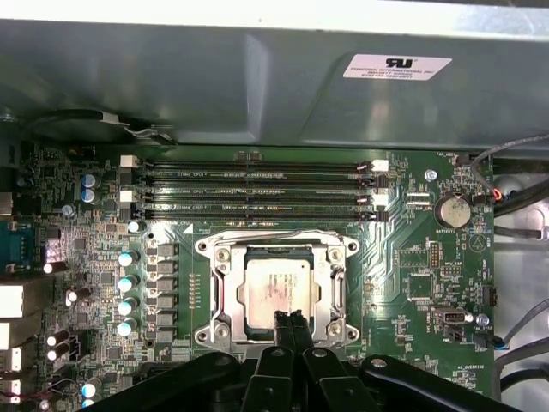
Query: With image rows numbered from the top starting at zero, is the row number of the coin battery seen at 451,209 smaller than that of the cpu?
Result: Yes
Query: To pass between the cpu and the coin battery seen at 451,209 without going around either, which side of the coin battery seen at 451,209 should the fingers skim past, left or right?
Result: Left
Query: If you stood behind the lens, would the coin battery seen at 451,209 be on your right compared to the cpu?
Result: Yes
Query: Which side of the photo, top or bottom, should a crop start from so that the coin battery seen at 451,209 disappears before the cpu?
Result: Top
